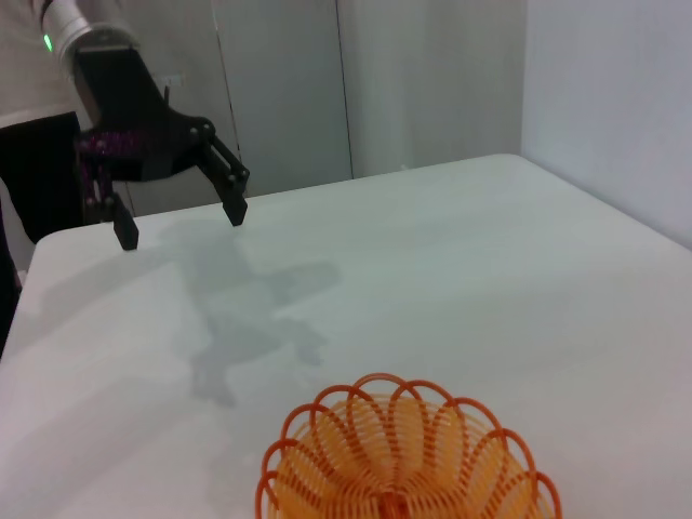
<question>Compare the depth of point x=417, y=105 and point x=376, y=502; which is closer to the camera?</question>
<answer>point x=376, y=502</answer>
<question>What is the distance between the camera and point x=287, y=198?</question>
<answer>31.7 in</answer>
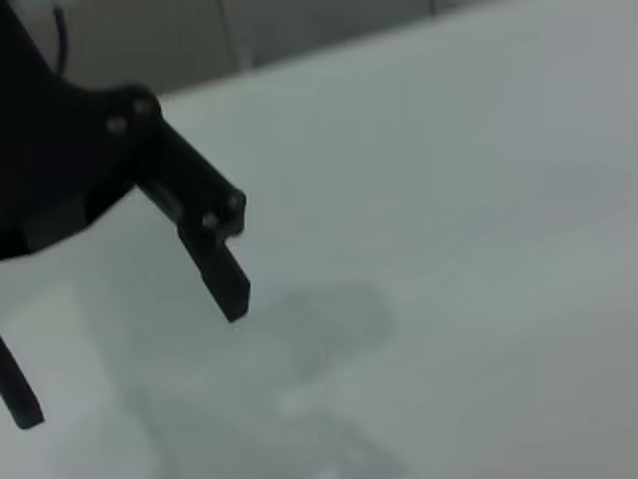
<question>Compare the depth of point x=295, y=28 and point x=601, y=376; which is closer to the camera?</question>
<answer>point x=601, y=376</answer>
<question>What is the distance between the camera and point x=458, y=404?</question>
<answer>18.8 in</answer>
